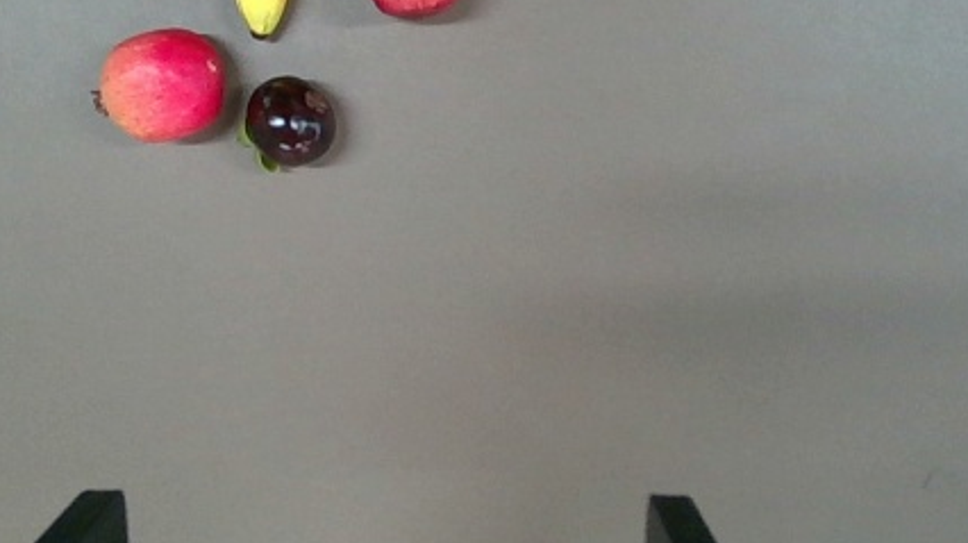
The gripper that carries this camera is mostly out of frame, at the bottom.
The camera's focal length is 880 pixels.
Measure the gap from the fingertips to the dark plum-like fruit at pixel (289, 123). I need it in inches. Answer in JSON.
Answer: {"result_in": 17.2}
